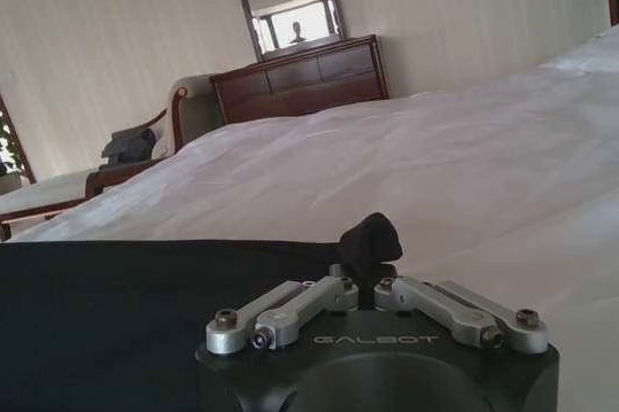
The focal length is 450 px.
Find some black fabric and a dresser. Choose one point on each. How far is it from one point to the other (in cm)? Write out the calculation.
Black fabric: pixel (128, 148), depth ≈ 321.7 cm
Dresser: pixel (337, 74), depth ≈ 294.1 cm
Offset across the image ≈ 157.9 cm
Depth offset = 321.7 − 294.1 = 27.6 cm
Total distance = √(offset across the image² + depth offset²) = √(157.9² + 27.6²) = 160.3 cm
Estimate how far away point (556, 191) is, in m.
0.404
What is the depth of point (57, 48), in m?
3.685
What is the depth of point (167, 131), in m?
3.223
